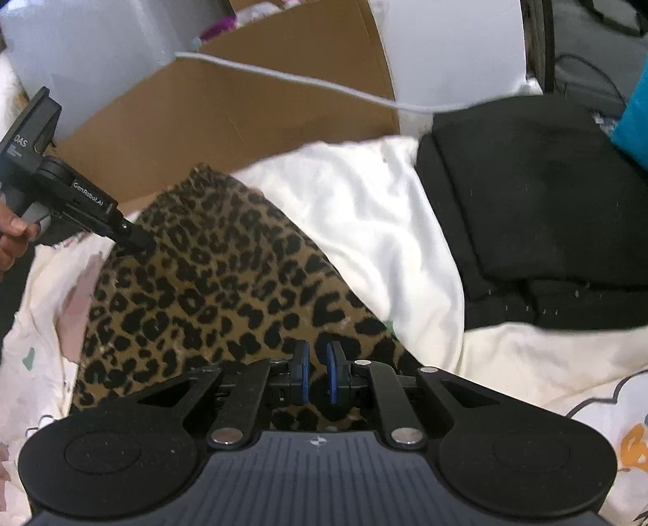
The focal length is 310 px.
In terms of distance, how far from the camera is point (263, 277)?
24.9 centimetres

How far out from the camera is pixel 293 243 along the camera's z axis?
0.254 metres

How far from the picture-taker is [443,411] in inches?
2.58

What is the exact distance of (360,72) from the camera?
1.054 feet

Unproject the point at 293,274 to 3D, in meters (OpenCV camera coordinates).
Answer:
(-0.024, 0.009, 0.236)

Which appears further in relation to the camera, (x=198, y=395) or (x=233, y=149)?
(x=233, y=149)

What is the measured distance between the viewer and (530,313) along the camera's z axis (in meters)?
0.164

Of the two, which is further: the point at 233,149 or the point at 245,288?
the point at 233,149

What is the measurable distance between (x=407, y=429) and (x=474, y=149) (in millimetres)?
263

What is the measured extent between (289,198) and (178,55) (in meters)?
0.283

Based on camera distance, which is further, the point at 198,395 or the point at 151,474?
the point at 198,395

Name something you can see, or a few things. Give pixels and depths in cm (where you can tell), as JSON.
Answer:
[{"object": "white cable", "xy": [303, 79]}, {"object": "folded black garment", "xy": [541, 210], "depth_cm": 18.3}]

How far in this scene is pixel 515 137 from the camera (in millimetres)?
235

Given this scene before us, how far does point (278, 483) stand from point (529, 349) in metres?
0.182

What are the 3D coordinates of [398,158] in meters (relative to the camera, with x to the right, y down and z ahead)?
(0.080, -0.114, 0.313)

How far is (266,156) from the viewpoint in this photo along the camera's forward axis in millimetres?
448

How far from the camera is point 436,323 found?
0.610ft

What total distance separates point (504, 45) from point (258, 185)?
38.0cm
